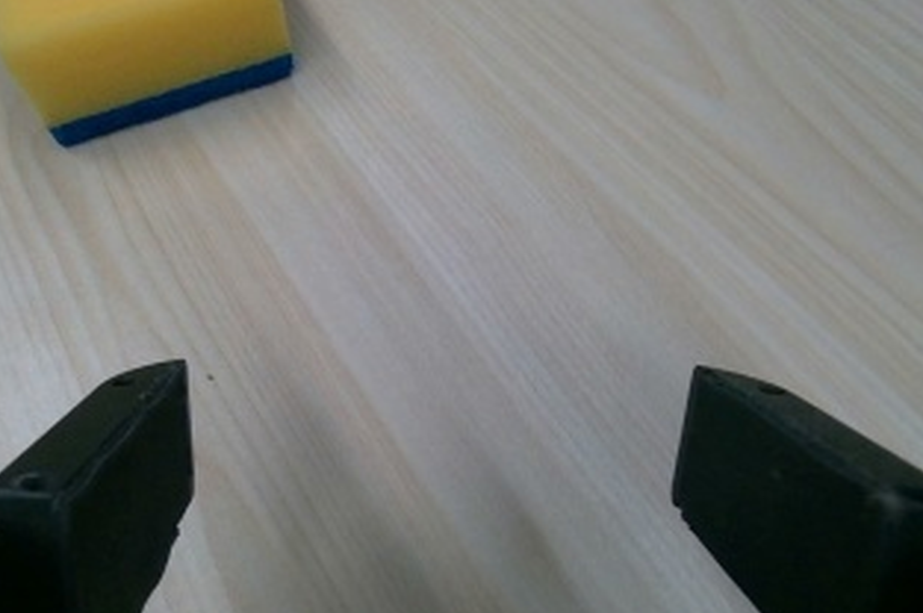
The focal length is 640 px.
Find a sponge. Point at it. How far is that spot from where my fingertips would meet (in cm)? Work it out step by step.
Where the fingertips would meet: pixel (421, 384), depth ≈ 11.2 cm
Sponge: pixel (116, 60), depth ≈ 15.6 cm
Ahead = object depth − fingertip depth = 15.6 − 11.2 = 4.4 cm
Right of the fingertips ≈ -7.1 cm
Down from the fingertips ≈ -7.7 cm
Distance = √(ahead² + right² + down²) = √(4.4² + (-7.1)² + (-7.7)²) = 11.4 cm
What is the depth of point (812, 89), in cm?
17.7
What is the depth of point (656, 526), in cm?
13.4
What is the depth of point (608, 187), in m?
0.167
